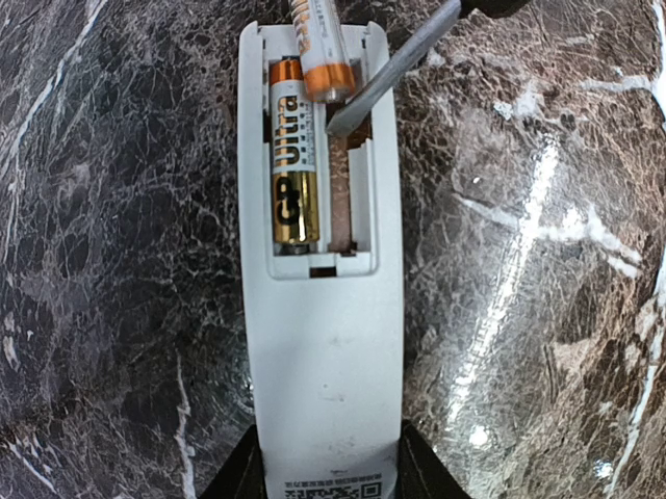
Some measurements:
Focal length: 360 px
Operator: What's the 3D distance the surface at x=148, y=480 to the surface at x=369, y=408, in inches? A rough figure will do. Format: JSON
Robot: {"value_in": 4}
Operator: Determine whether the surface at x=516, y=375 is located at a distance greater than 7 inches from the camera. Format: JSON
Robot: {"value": false}
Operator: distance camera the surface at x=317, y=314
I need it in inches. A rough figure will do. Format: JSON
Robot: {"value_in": 3}
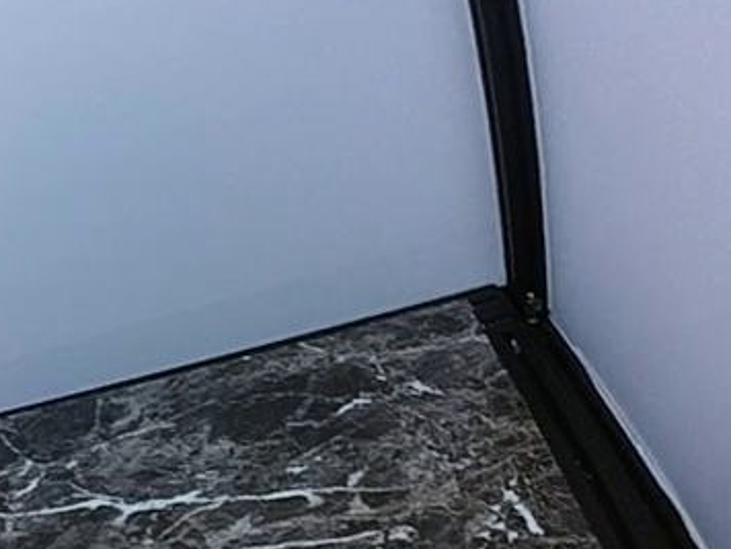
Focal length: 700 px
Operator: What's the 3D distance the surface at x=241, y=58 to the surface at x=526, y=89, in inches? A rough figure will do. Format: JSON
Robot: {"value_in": 8}
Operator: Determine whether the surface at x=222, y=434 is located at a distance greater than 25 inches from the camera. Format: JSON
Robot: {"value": false}
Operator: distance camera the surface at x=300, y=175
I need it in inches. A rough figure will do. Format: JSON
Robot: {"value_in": 22}
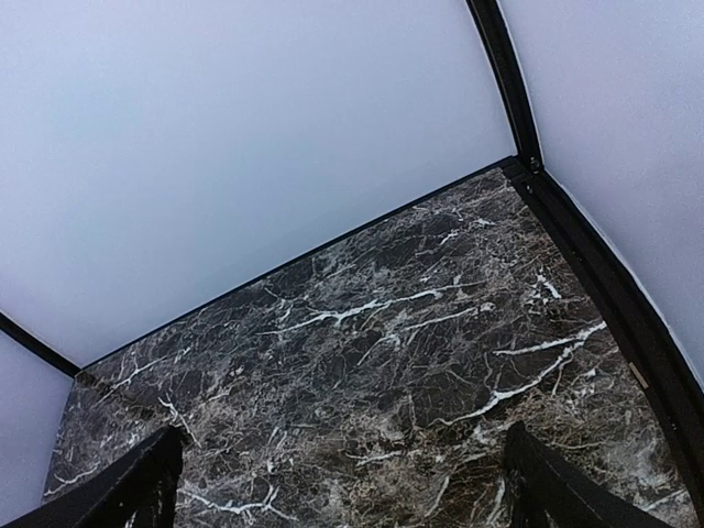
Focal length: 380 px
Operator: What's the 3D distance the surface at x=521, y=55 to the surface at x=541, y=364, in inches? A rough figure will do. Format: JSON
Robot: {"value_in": 14}
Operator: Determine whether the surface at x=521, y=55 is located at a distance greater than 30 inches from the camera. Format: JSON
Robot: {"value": false}
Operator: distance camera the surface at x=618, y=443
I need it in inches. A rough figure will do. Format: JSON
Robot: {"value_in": 9}
